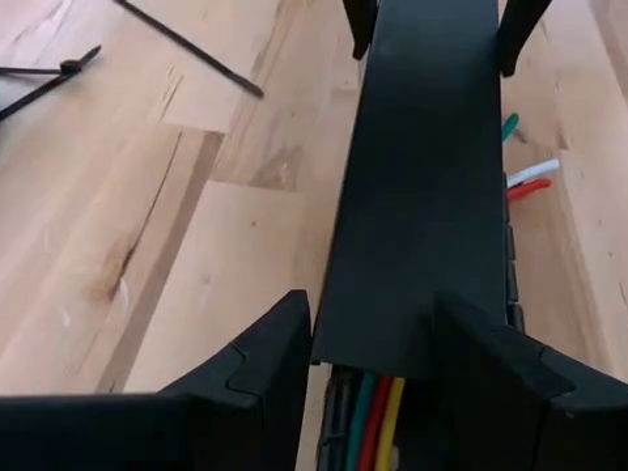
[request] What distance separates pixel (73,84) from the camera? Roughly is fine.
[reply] About 23 centimeters
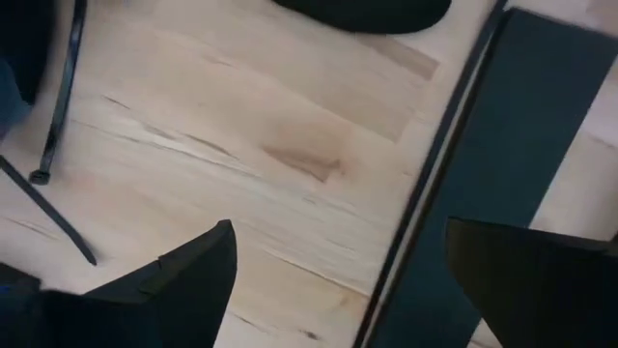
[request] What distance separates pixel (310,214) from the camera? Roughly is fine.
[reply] About 18 centimeters
